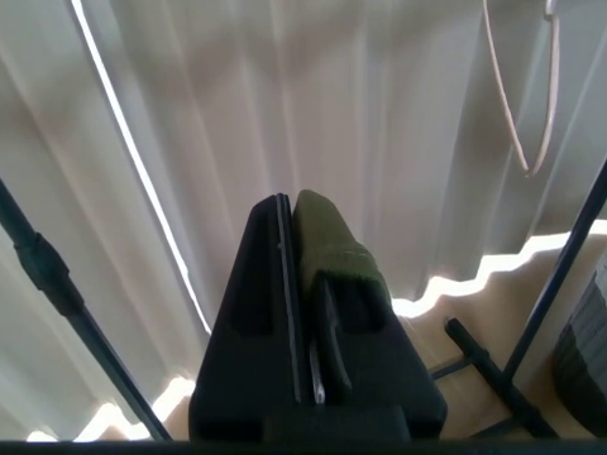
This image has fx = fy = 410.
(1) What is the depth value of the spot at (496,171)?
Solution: around 1034 mm
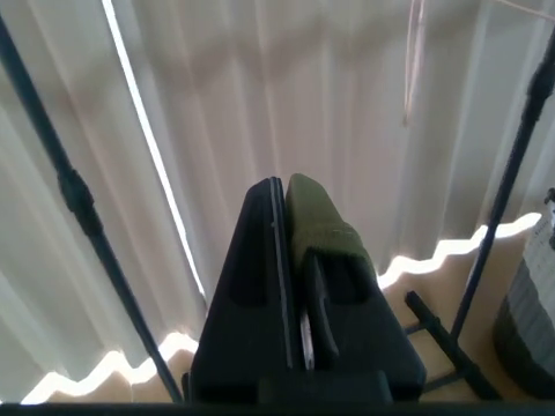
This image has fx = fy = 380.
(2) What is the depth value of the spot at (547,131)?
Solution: around 1198 mm
